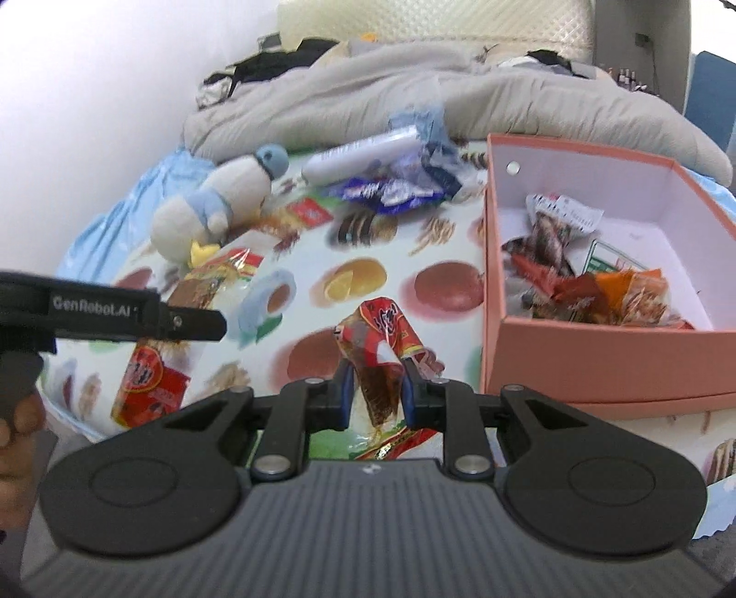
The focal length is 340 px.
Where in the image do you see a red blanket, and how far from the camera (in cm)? Not in this picture.
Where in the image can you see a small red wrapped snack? (379, 350)
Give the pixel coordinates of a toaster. Can't see any toaster.
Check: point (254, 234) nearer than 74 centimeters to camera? Yes.
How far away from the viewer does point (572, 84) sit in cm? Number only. 67.8
